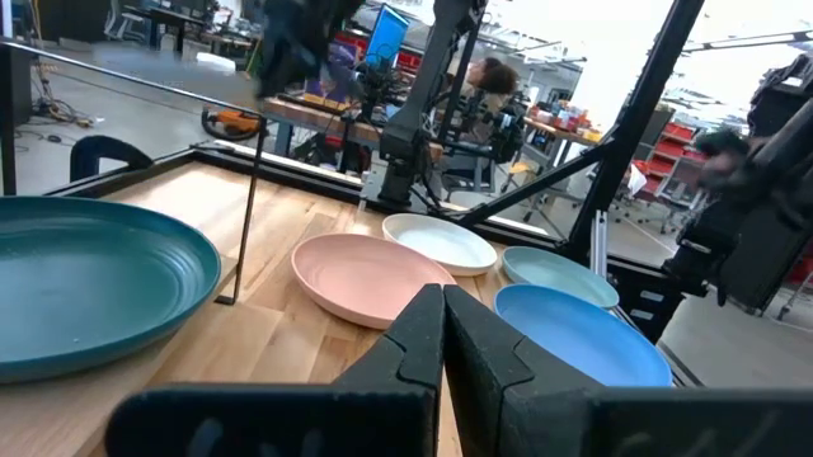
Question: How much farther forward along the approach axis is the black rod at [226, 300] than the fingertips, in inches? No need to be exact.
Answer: Estimated 10 inches.

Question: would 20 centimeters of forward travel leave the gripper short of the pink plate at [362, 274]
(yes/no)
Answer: Yes

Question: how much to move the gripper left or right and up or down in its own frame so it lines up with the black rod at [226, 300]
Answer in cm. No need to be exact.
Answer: Aligning the claw with the black rod at [226, 300] in the end effector's frame takes 19 centimeters left and 15 centimeters down.

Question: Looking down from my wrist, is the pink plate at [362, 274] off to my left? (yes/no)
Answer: Yes

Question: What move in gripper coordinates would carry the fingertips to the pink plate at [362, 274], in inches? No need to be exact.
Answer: Measured from the fingertips in the end effector's frame, the pink plate at [362, 274] lies 3 inches left, 7 inches down and 15 inches forward.

